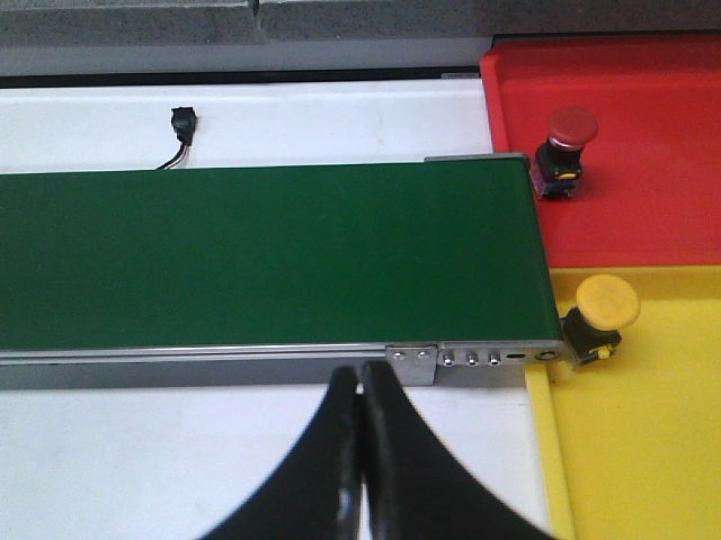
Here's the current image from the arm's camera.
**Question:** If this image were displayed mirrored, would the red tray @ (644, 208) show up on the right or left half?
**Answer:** Left.

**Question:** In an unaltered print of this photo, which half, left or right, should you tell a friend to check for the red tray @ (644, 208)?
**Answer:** Right.

